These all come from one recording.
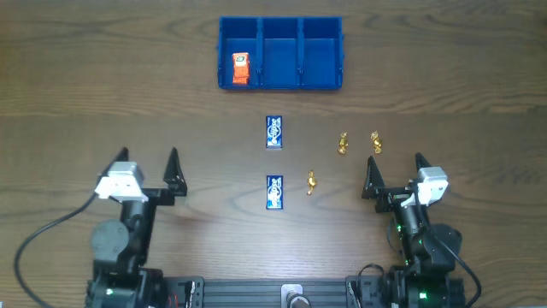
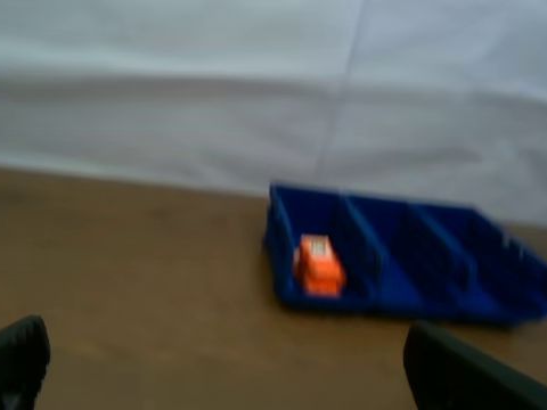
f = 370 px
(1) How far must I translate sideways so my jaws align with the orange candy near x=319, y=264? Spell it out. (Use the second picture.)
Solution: right: nine centimetres
